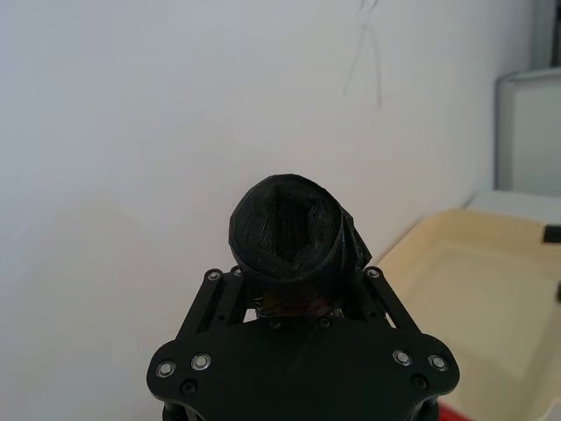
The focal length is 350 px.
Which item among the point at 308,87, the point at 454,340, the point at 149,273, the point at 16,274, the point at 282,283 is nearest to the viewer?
the point at 282,283

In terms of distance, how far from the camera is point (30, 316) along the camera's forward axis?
0.243m

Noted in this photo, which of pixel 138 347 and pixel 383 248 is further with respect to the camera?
pixel 383 248

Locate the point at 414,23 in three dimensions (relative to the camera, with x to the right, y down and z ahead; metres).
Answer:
(0.183, -0.255, 0.464)

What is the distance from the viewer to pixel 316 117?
37.5 centimetres

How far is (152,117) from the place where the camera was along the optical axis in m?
0.258

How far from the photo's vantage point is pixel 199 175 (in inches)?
11.87

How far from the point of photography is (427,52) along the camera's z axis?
50.7 cm

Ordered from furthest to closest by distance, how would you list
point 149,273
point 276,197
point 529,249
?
point 529,249
point 149,273
point 276,197

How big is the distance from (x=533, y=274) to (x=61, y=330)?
634 millimetres

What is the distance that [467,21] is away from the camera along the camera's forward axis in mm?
588

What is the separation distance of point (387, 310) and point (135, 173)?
21.1 cm

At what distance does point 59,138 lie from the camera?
22.6 cm

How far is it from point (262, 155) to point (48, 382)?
25.7cm

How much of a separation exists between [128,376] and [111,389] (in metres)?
0.016

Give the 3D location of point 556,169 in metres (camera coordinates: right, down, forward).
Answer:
(0.628, -0.094, 0.775)

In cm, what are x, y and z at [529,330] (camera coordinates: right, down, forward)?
(34.1, 16.2, 46.4)

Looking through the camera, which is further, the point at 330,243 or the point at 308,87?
the point at 308,87

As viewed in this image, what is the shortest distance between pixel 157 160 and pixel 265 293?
0.181m

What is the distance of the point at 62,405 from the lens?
0.271m

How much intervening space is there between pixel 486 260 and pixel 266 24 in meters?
0.527

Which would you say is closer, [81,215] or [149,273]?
[81,215]

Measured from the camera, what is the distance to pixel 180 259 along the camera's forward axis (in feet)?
1.037
